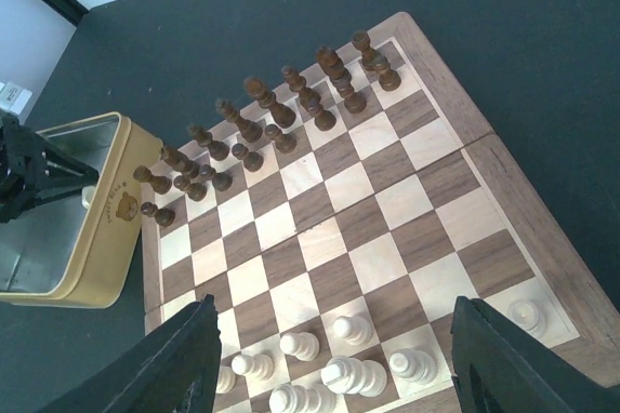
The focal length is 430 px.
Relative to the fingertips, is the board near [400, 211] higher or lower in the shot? Higher
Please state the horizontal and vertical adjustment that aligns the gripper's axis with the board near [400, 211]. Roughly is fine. Right: 4 cm; down: 7 cm
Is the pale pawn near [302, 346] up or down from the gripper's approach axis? Down
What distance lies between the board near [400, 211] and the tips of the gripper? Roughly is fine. 18 cm
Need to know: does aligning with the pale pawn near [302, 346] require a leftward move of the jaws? Yes
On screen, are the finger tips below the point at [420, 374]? No
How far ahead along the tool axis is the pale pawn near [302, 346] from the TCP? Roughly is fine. 10 cm
